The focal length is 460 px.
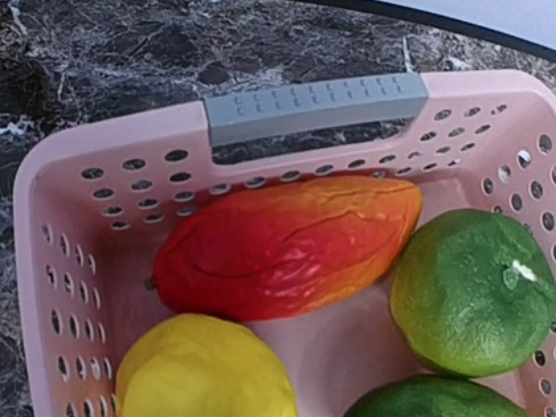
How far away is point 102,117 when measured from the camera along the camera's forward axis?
9.00 inches

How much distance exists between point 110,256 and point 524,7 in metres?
0.330

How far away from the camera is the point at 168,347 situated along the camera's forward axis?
0.441ft

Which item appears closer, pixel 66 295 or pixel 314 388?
pixel 66 295

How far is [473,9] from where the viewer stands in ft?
0.980

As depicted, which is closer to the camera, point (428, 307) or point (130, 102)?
point (428, 307)

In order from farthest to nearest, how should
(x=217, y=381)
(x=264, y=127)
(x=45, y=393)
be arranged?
(x=264, y=127) → (x=217, y=381) → (x=45, y=393)

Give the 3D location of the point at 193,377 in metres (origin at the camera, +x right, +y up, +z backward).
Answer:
(-0.023, -0.048, -0.122)

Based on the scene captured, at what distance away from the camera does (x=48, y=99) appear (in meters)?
0.229

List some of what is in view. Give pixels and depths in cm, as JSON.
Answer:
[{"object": "yellow fruit", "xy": [204, 408], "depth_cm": 12.0}]

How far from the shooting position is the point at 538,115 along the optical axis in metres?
0.169

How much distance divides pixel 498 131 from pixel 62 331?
195 mm

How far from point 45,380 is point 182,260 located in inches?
2.67

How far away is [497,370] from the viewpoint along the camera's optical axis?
16.0 centimetres

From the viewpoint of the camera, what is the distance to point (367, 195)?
178 millimetres

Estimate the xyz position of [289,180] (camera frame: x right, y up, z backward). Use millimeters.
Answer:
(5, 12, -189)

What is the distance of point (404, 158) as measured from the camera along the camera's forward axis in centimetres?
19.6

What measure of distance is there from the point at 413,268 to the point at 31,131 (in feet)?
0.672
